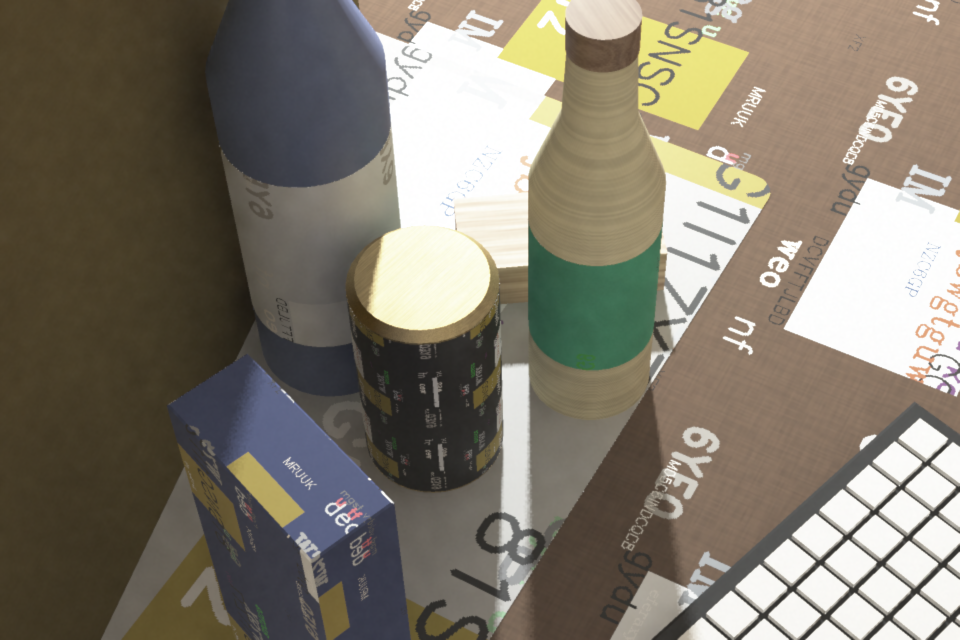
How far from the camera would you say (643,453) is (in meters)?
0.803

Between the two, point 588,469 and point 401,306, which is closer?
point 401,306

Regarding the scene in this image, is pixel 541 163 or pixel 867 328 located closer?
pixel 541 163

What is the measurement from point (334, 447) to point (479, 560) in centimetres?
19.4

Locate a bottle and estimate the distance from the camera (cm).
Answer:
[595, 224], 70.6 cm

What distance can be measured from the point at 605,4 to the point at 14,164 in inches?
9.23

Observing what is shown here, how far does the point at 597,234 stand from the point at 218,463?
0.204m

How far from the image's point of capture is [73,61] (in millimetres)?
607

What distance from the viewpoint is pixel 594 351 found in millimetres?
773

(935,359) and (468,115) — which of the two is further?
(468,115)

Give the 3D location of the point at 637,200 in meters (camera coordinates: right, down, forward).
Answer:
(0.066, -0.050, 0.706)

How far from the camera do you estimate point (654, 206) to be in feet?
2.343

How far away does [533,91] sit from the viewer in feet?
3.152

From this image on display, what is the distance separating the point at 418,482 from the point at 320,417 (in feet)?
0.227

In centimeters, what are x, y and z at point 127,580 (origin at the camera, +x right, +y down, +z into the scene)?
(-16.0, 11.9, 76.4)

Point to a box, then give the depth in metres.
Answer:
(287, 516), 0.575 metres

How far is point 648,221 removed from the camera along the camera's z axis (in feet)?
2.351

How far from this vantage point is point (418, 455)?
763mm

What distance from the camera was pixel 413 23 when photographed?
1.000 m
